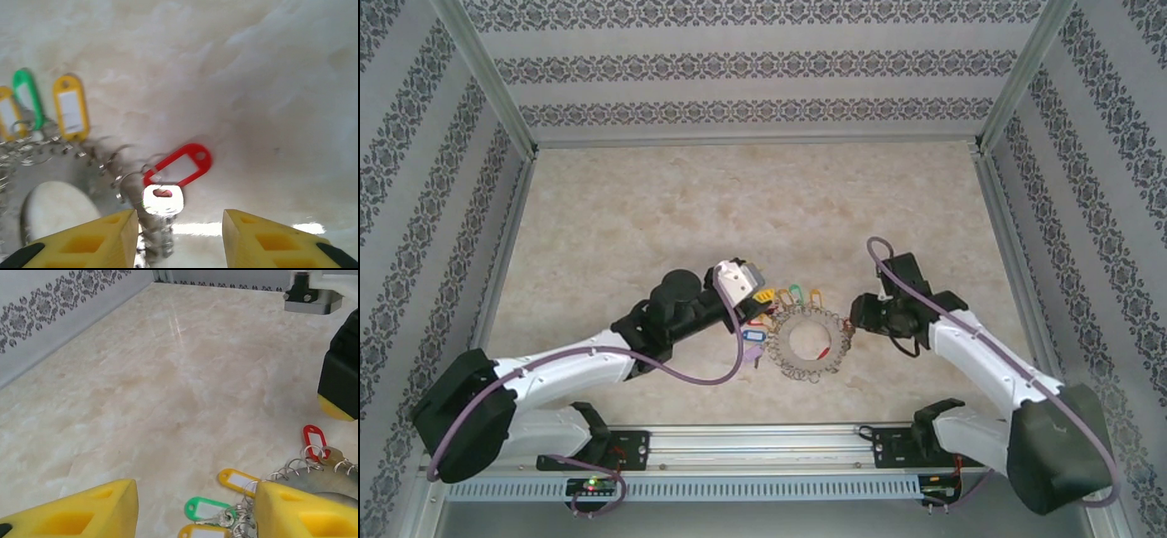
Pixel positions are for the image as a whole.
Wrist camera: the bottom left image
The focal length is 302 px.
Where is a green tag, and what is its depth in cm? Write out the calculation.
Pixel: (205, 508)
Opposite edges: (184, 511), (223, 502)
Apparent size = sqrt((223 - 184)^2 + (511 - 502)^2) = 40 px
Physical size: about 3.8 cm
Distance = focal length * physical size / apparent size = 302 * 3.8 / 40 = 28.7 cm
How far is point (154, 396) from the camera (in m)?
0.431
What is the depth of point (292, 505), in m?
0.074
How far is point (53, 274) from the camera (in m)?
0.595
